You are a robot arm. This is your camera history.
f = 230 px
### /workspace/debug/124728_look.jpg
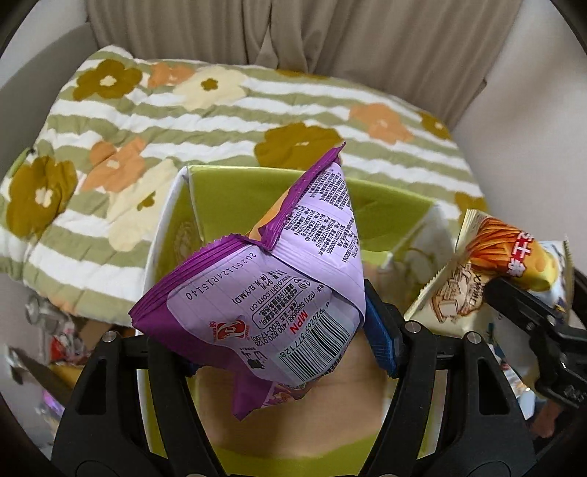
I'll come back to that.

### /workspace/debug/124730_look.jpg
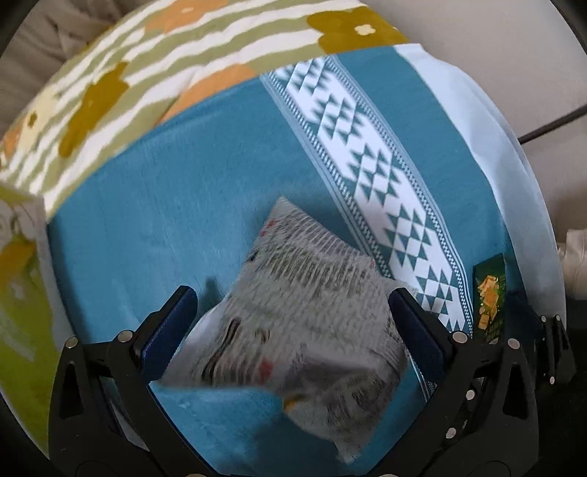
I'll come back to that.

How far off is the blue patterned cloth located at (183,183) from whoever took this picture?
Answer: Approx. 5.5 in
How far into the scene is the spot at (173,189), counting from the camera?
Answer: Approx. 5.4 in
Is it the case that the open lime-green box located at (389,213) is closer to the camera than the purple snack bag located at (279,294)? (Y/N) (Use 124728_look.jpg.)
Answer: N
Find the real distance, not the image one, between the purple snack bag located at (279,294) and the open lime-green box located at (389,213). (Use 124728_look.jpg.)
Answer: Approx. 7.3 in
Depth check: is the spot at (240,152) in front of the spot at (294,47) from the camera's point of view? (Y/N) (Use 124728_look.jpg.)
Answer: Y
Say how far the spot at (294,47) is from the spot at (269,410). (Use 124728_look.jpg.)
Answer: Approx. 45.7 in
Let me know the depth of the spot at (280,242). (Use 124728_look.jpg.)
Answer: Approx. 3.2 in
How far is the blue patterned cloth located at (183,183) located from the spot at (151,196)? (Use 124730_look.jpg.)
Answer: Approx. 1.1 in
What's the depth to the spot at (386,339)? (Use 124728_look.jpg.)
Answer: Approx. 2.8 in
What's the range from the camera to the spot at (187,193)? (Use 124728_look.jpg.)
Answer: Approx. 6.7 in
